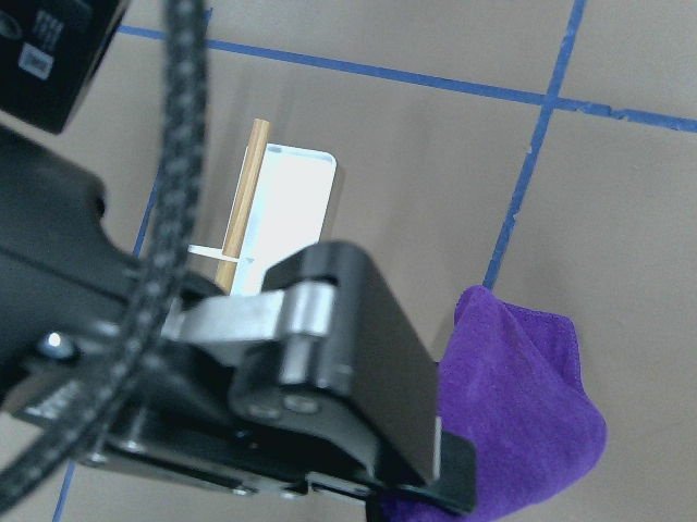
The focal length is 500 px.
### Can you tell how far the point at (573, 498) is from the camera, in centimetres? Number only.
40.5

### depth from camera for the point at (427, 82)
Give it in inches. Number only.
18.9

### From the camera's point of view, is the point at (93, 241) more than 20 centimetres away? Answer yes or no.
No.

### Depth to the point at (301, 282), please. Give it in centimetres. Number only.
9.4

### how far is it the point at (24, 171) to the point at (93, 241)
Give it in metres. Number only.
0.019

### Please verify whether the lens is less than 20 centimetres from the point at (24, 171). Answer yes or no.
Yes.

